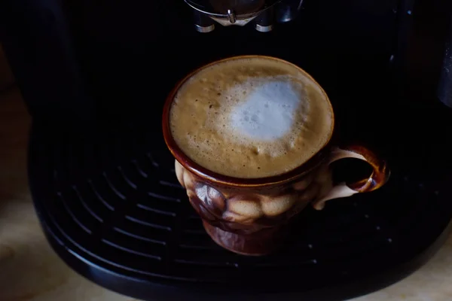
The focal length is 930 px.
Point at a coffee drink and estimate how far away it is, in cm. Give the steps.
Pixel: (251, 117)
Endpoints: (169, 117), (332, 117)
Size in pixels = 332 - 169 = 163 px
Actual size ~ 8.4 cm
Distance from the camera = focal length * actual size / size in pixels = 930 * 8.4 / 163 = 47.9 cm
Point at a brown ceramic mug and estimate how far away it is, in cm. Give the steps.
Pixel: (264, 196)
Endpoints: (187, 191), (389, 175)
Size in pixels = sqrt((389 - 187)**2 + (191 - 175)**2) = 203 px
Actual size ~ 10.3 cm
Distance from the camera = focal length * actual size / size in pixels = 930 * 10.3 / 203 = 47.2 cm
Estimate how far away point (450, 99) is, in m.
0.508
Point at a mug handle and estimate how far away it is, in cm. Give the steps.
Pixel: (359, 184)
Endpoints: (313, 206), (378, 157)
Size in pixels = sqrt((378 - 313)**2 + (206 - 157)**2) = 81 px
Actual size ~ 4.2 cm
Distance from the camera = focal length * actual size / size in pixels = 930 * 4.2 / 81 = 48.2 cm
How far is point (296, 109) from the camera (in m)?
0.478
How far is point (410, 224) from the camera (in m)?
0.517
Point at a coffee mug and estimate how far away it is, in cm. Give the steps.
Pixel: (258, 148)
Endpoints: (185, 78), (319, 209)
Size in pixels = sqrt((319 - 185)**2 + (209 - 78)**2) = 187 px
Actual size ~ 9.6 cm
Distance from the camera = focal length * actual size / size in pixels = 930 * 9.6 / 187 = 47.7 cm
